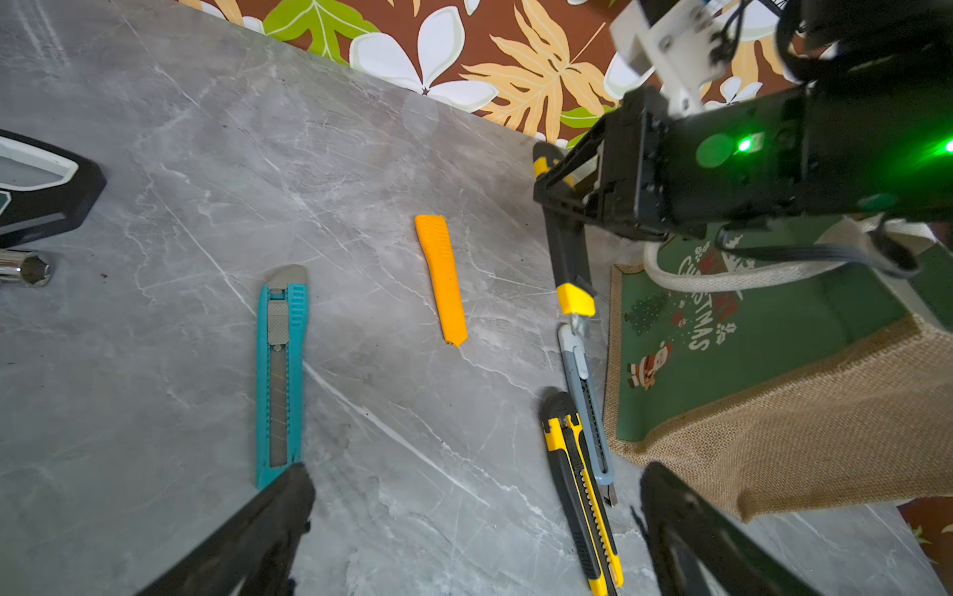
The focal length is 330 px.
> Is the black-and-yellow knife near (571, 468) inside 16 in of the manipulator's finger tips? (yes/no)
Yes
> To center the gripper on the teal cutter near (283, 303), go left or right?
From what I can see, left.
> What advance is still needed to bring the fingertips level with the teal cutter? In inches, please.
6.5 in ahead.
